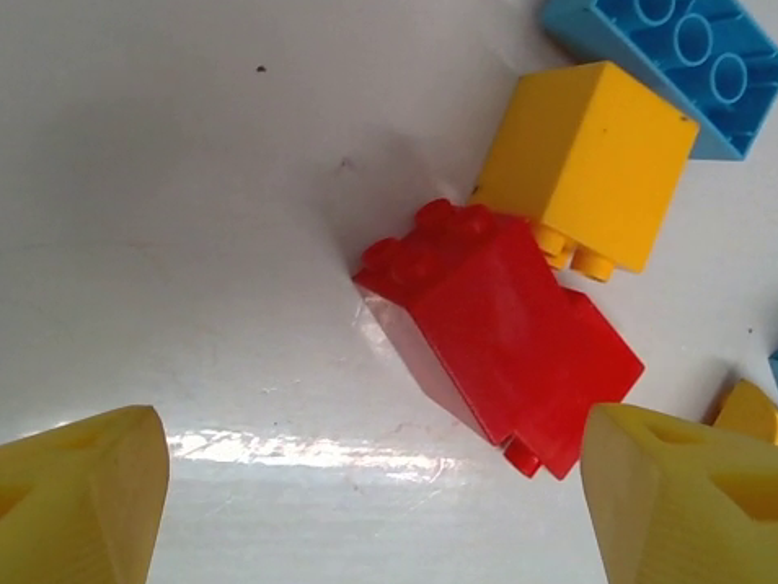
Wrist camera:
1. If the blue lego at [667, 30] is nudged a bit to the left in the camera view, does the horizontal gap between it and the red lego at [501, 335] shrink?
Yes.
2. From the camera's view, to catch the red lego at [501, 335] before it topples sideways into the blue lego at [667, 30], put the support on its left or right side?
Right.
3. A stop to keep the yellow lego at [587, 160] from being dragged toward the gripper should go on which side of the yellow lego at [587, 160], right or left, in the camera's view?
Left.
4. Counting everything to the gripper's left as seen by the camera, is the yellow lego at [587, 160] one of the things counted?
No.
